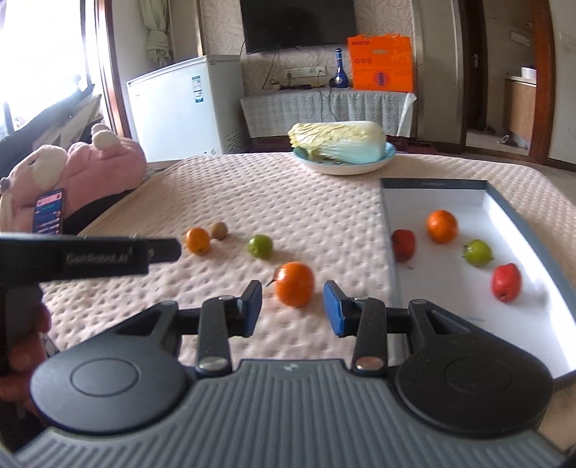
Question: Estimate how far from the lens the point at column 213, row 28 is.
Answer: 1870mm.

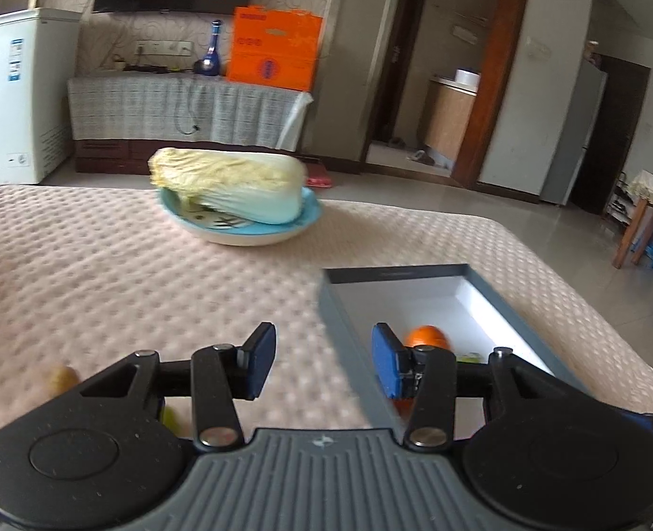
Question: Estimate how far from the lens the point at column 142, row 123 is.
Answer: 1434mm.

